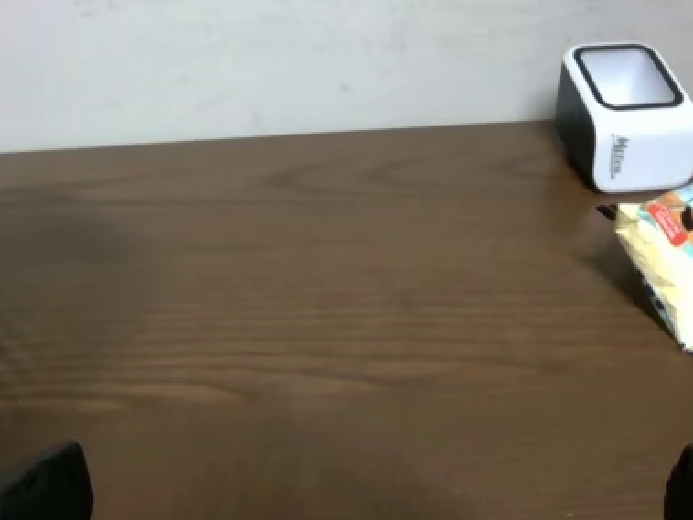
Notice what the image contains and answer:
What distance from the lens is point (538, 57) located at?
56.6 cm

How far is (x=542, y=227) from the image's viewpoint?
43.6 cm

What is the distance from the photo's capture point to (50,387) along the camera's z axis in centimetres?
33.0

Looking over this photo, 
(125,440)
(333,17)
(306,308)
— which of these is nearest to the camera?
(125,440)

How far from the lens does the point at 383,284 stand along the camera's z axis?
38.9 cm

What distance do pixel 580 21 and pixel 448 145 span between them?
0.559 feet

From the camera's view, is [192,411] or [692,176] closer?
[192,411]

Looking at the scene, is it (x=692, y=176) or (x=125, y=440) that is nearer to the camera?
(x=125, y=440)

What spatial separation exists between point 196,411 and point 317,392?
0.206ft

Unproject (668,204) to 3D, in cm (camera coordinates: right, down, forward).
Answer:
(19.0, -3.3, 34.1)

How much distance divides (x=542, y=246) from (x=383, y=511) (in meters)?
0.234

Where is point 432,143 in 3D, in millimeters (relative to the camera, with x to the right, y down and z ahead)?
(83, -111, 567)

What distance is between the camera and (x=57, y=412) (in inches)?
12.34

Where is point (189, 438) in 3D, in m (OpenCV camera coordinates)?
(-0.077, 0.088, 0.296)

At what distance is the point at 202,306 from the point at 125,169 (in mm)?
230

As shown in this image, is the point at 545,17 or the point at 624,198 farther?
the point at 545,17

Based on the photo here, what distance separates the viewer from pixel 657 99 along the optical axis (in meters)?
0.456

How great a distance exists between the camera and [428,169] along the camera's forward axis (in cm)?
52.0

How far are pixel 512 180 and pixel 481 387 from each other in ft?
0.784

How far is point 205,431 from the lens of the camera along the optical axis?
29.9 cm

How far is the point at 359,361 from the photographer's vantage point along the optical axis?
333 mm

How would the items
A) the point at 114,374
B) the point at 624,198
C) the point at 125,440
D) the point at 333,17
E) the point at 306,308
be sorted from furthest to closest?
1. the point at 333,17
2. the point at 624,198
3. the point at 306,308
4. the point at 114,374
5. the point at 125,440

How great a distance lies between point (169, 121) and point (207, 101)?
0.044 metres
